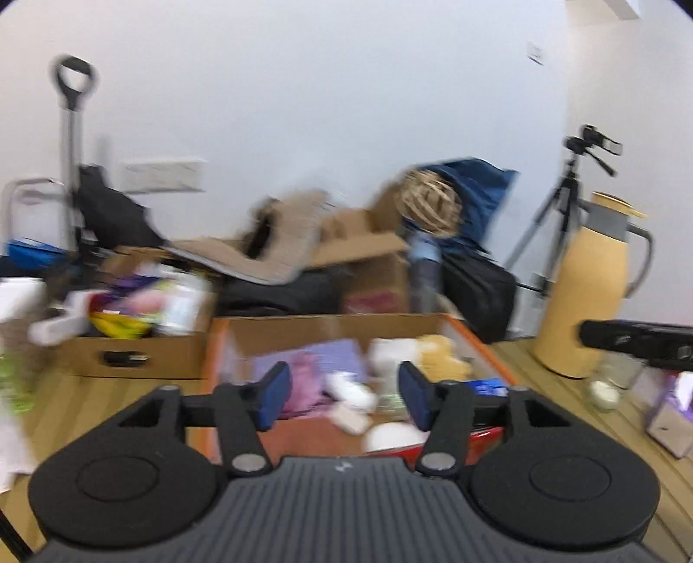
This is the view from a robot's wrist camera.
[INFO] the spot at 278,310 depth estimate: 45.6 cm
[INFO] the spot at 393,402 camera range: 33.8 cm
[INFO] distance camera to the spot at 340,411: 31.5 cm
